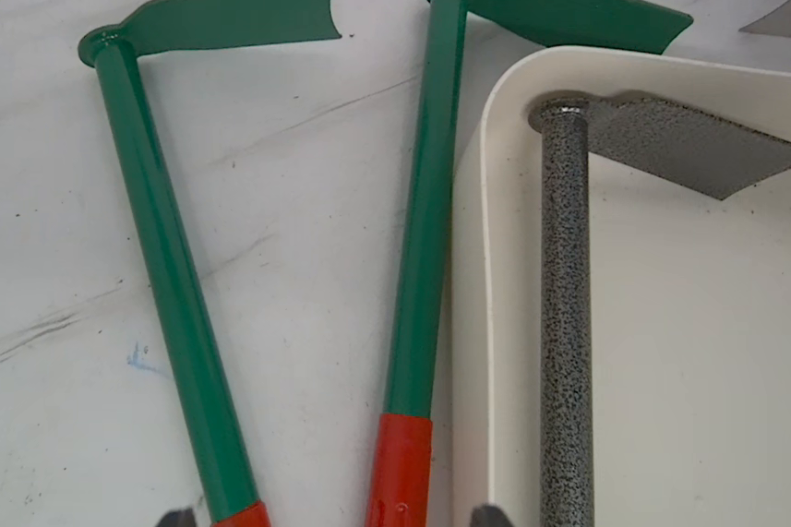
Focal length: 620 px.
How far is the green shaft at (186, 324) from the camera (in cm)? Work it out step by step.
Real size ~ 22.1 cm
Opposite edges: (110, 37), (236, 512)
Apparent size = sqrt((236 - 110)**2 + (512 - 37)**2) = 491 px
Depth = focal length * real size / apparent size = 620 * 22.1 / 491 = 27.9 cm
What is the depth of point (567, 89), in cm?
31.4
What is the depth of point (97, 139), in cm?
32.6
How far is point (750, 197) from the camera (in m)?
0.35
